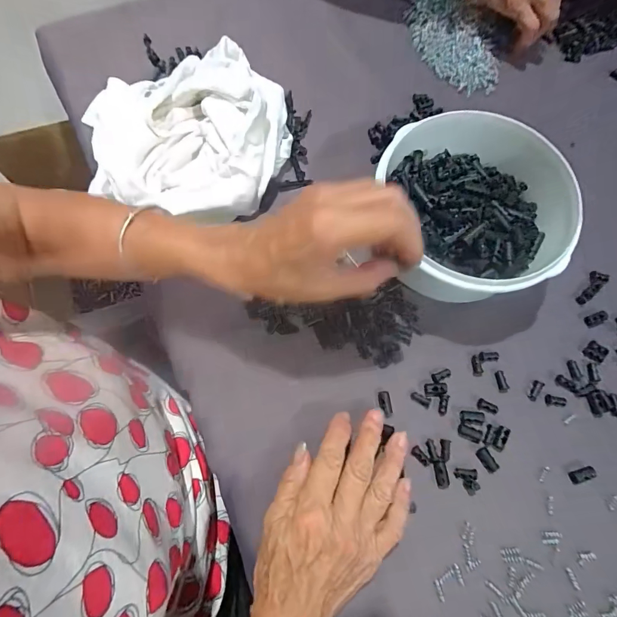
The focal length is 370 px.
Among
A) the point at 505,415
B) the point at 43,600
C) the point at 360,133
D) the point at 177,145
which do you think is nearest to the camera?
the point at 43,600

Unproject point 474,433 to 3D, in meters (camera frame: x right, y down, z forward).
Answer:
(0.139, 0.105, 0.307)

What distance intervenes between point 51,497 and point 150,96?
0.333 meters

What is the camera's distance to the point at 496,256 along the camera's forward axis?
0.300m

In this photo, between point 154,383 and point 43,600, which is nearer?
point 43,600

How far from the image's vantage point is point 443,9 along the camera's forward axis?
0.431m

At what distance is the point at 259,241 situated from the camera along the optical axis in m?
0.229

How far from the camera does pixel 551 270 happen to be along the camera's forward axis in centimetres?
27.6

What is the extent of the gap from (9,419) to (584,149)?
555 millimetres

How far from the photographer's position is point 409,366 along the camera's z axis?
32.3cm

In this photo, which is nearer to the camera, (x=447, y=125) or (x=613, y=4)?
(x=447, y=125)

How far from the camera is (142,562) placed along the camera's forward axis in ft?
0.750

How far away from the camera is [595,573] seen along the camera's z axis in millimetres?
278

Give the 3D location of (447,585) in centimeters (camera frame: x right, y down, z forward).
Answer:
(10.5, 20.9, 27.7)

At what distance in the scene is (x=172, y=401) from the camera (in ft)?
1.173

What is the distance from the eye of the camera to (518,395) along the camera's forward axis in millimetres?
319

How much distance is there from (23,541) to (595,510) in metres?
0.386

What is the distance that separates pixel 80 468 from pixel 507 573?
313mm

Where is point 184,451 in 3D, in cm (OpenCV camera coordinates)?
(-11.3, 13.0, 33.3)

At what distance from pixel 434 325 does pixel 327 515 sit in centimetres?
18.4

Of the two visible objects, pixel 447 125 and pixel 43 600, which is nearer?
pixel 43 600

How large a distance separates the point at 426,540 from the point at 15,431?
0.946 ft

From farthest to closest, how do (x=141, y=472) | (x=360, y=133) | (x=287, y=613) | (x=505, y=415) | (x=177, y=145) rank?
(x=360, y=133) > (x=177, y=145) > (x=505, y=415) > (x=141, y=472) > (x=287, y=613)
